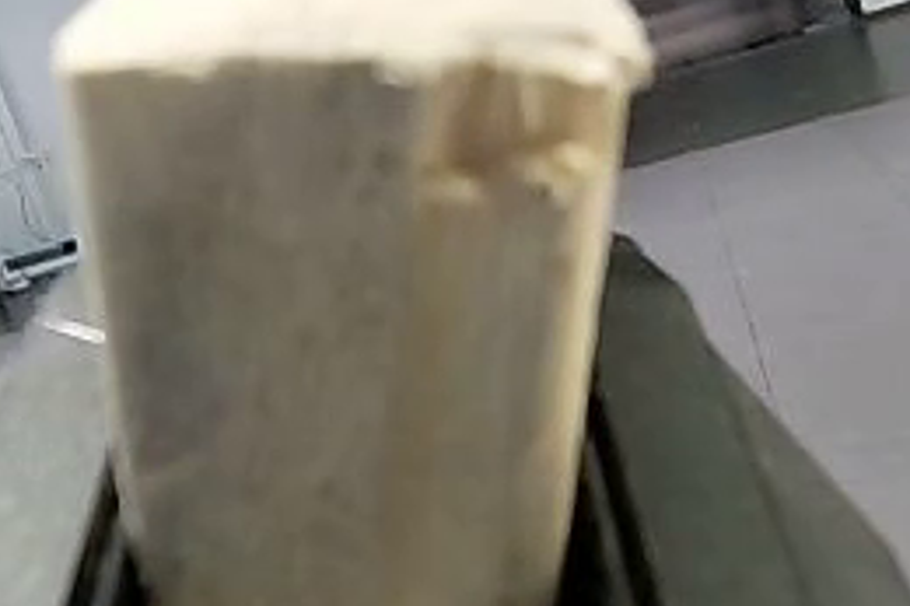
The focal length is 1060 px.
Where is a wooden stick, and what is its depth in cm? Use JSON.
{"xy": [351, 99], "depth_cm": 5.5}
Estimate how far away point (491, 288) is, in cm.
5.7
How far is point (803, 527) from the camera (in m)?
0.060
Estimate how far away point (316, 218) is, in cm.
5.6
